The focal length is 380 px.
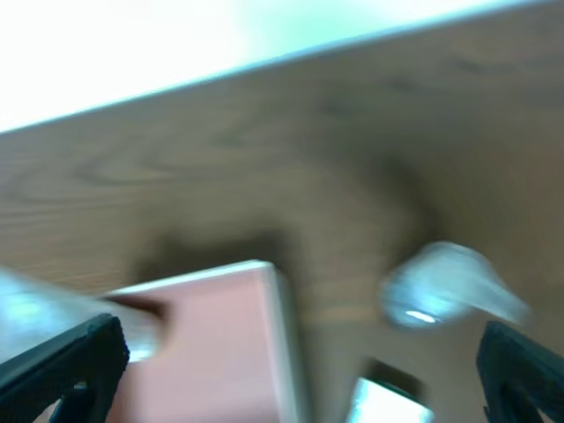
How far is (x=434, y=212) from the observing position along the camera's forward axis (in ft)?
1.33

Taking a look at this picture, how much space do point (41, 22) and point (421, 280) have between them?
445mm

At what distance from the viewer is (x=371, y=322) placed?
1.253 ft

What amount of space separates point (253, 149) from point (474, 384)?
13.57 inches

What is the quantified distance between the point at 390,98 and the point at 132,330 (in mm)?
386

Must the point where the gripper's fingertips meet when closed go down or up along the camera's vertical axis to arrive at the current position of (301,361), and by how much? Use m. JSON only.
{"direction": "down", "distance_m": 0.116}

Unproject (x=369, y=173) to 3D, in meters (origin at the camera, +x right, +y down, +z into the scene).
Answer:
(0.101, -0.044, 0.436)

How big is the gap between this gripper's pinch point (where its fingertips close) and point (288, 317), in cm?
29.2

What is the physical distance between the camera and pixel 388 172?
0.43m

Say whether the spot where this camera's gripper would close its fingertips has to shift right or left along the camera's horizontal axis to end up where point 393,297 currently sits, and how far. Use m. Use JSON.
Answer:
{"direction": "right", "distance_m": 0.086}

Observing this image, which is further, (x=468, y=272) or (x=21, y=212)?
(x=21, y=212)

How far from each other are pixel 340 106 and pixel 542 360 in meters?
0.43

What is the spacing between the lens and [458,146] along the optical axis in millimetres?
426

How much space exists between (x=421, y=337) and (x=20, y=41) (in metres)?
0.52

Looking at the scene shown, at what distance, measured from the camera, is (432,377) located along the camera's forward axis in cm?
35.5

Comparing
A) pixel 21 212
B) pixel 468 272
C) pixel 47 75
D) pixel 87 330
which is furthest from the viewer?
pixel 21 212

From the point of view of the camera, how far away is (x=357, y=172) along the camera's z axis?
439 millimetres

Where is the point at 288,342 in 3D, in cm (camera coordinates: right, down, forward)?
(0.6, 11.9, 34.6)

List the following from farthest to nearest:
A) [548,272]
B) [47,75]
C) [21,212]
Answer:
[21,212]
[47,75]
[548,272]

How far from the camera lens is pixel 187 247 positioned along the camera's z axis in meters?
0.45

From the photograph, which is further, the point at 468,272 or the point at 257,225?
the point at 257,225

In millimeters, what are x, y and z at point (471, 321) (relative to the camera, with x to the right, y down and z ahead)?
(185, 107, 364)

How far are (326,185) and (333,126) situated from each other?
7.9 centimetres

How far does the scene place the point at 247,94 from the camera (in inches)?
19.87

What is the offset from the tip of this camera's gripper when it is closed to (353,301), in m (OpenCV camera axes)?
(0.070, 0.058, 0.297)

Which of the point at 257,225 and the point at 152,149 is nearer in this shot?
the point at 257,225

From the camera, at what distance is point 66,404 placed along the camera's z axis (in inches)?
3.30
